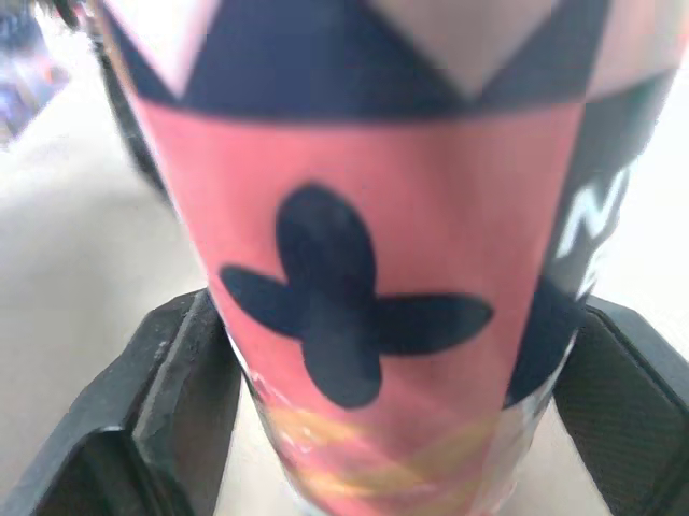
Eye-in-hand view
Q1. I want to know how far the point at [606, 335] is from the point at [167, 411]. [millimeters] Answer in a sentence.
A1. I'd say 66 mm.

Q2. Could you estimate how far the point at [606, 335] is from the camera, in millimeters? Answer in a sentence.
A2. The camera is 66 mm from the point at [606, 335].

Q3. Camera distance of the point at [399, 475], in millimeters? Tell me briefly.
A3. About 62 mm from the camera.

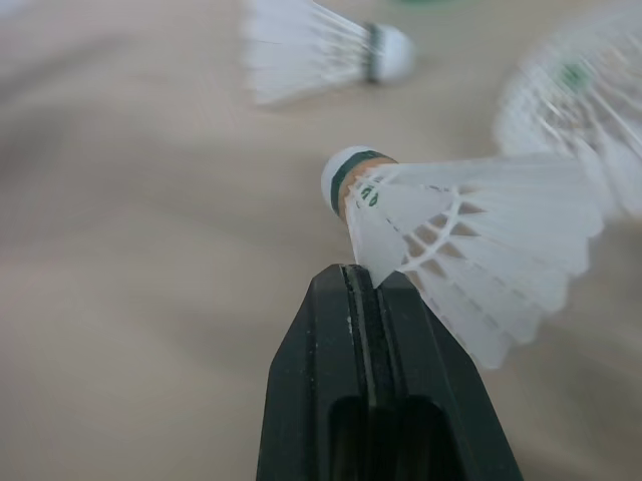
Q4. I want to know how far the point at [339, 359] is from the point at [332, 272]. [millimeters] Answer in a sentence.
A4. I'd say 26 mm.

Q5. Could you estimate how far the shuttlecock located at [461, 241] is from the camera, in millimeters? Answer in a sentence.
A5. The camera is 115 mm from the shuttlecock located at [461, 241].

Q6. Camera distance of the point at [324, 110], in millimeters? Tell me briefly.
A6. About 199 mm from the camera.

